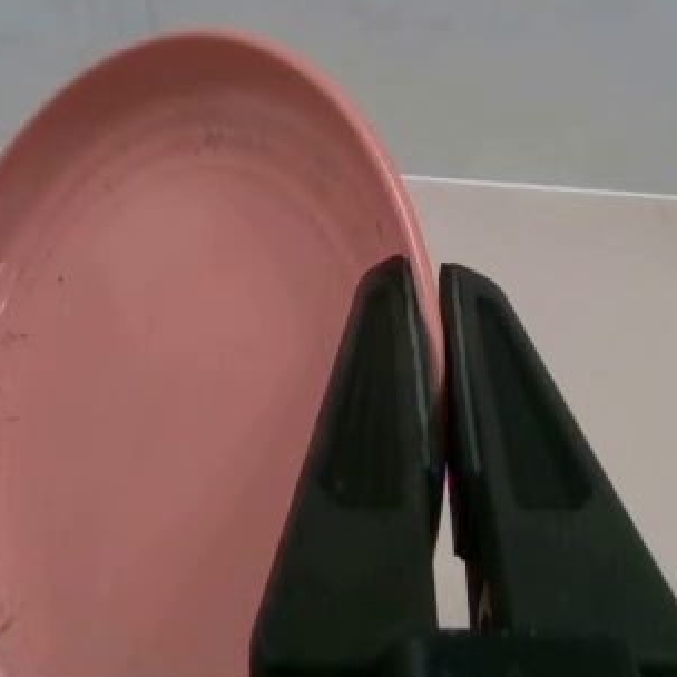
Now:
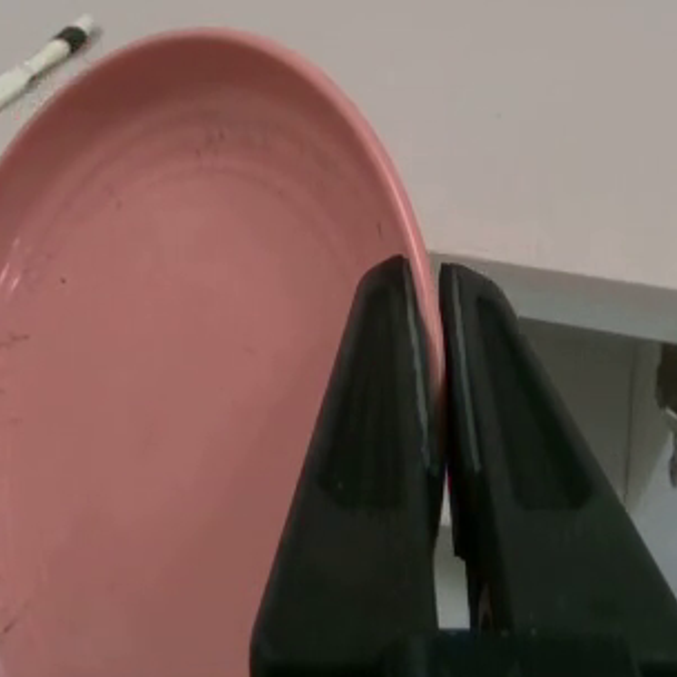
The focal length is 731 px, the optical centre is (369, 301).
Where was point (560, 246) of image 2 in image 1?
out of view
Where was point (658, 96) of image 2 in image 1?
[638, 449]
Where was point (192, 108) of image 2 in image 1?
moved
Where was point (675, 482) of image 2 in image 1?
out of view
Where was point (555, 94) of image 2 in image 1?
hidden
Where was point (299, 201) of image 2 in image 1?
moved
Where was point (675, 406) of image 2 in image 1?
out of view
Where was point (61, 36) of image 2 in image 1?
out of view
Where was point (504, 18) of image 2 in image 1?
hidden
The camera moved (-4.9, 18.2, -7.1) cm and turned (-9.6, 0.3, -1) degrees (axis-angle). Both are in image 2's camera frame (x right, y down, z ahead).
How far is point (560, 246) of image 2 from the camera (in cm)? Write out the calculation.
Same point in image 1: out of view, so can't triangulate
Depth ≈ 43.8 cm
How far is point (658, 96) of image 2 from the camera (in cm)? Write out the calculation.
Same point in image 1: (638, 449)
Lens distortion: small
Without the rotation = (638, 449) rotated by (9.6, -0.3, 1) degrees = (627, 329)
Disparity in y = 329 - 96 = 233 px
Pixels from centre = 329 - 301 = 28 px
Depth = (focal length * move down - pixels from centre * move ahead) / disparity = (731 * 18.2 - 28 * (-7.1)) / 233 = (13304.2 - (-198.8)) / 233 = 13503 / 233 = 58.0 cm
